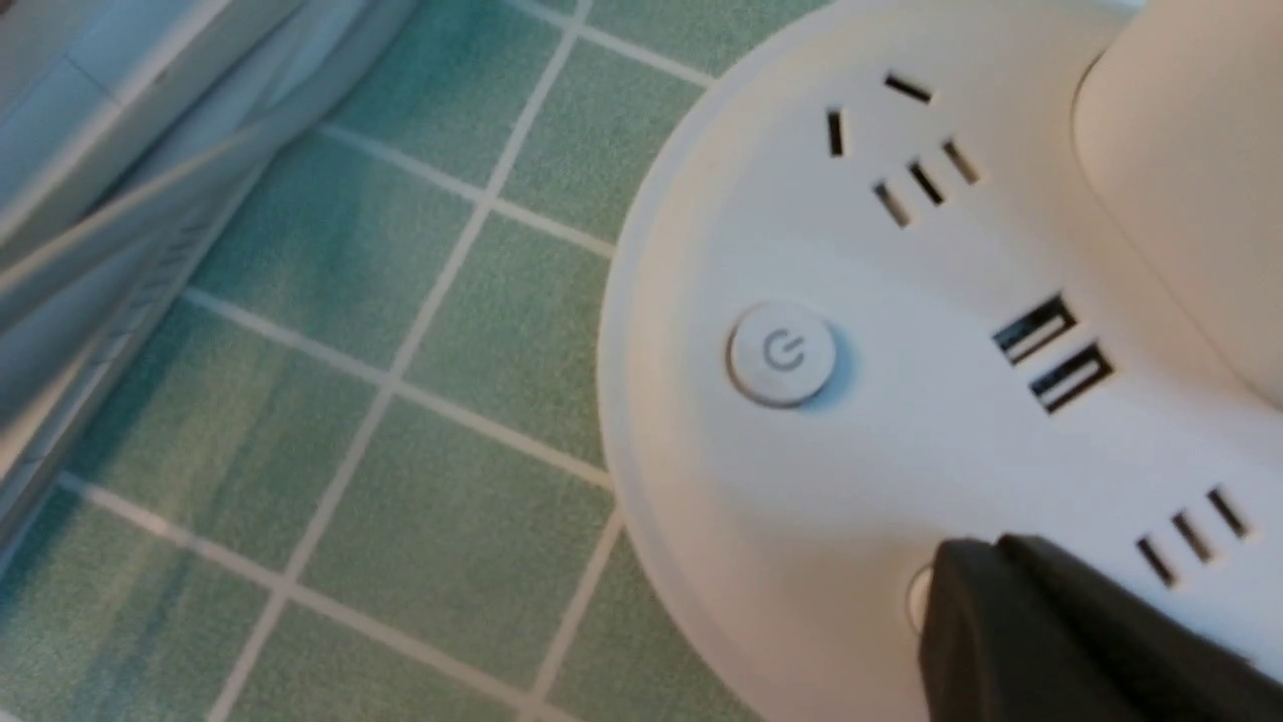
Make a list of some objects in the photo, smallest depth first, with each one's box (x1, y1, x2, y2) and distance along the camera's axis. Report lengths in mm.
- white round power strip: [598, 0, 1283, 722]; 134 mm
- gray cable: [0, 0, 418, 336]; 138 mm

